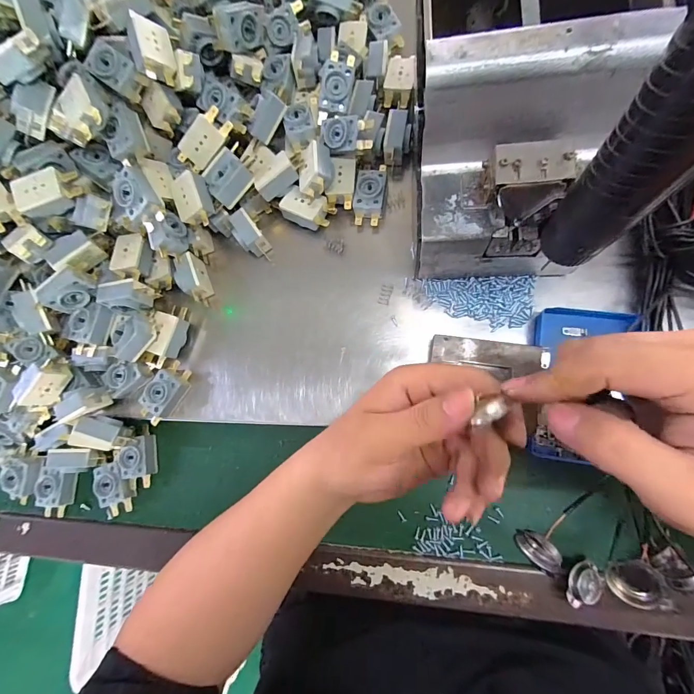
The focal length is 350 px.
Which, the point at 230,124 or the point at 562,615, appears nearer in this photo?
the point at 562,615

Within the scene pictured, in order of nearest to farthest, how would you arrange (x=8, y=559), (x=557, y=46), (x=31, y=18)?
(x=557, y=46), (x=31, y=18), (x=8, y=559)

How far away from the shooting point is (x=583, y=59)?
0.17 m

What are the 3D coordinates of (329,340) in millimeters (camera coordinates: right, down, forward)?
(-16, -6, 314)

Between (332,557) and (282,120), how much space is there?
38.5 cm

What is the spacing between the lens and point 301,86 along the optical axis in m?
0.33

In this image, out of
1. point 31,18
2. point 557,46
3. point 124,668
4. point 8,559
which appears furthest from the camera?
point 8,559

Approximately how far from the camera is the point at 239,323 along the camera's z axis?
33.5 centimetres

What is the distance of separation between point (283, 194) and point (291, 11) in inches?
6.49

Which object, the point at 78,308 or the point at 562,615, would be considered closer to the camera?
the point at 562,615

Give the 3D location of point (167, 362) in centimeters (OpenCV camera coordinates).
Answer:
(-16.3, 1.4, 32.0)

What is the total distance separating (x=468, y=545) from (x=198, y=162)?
1.331 ft

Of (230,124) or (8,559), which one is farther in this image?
(8,559)

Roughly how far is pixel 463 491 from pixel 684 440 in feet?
0.30

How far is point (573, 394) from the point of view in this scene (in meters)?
0.15

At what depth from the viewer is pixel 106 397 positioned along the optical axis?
32.0 centimetres

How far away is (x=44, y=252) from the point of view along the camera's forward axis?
296 millimetres

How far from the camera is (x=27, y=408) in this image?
32.4 centimetres

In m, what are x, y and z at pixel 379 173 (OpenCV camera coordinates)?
(0.029, -0.155, 0.315)

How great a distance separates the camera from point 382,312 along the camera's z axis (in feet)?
1.02

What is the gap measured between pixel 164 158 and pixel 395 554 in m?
0.42

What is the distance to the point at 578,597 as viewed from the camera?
0.26 m

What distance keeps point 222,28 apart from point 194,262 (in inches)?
7.48
